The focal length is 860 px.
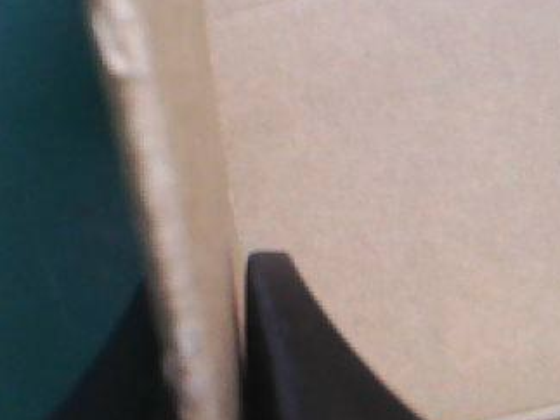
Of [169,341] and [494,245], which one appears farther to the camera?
[494,245]

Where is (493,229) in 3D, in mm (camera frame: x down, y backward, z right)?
(4, -206, 49)

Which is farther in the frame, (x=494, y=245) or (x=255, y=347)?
(x=494, y=245)

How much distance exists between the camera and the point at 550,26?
19.2 centimetres

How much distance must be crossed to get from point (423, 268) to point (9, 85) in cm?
10.5

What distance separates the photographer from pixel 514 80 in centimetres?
19.5

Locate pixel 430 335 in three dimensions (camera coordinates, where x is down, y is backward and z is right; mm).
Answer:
(29, -212, 35)

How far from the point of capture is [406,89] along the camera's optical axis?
19.3cm

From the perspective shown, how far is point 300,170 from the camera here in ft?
0.64

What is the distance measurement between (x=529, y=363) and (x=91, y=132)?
0.387 feet

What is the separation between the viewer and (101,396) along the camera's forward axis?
8.4cm

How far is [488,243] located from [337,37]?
6.1cm

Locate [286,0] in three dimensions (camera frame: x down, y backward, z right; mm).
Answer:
(-45, -182, 2)

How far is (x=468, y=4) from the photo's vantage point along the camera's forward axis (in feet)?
0.62

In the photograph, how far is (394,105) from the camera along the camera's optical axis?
19.3 centimetres

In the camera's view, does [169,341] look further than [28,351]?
No

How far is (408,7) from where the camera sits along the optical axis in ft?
0.61

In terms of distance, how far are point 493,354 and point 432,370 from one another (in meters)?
0.01

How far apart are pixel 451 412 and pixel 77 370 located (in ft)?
0.30

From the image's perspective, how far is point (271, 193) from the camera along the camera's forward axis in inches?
7.72
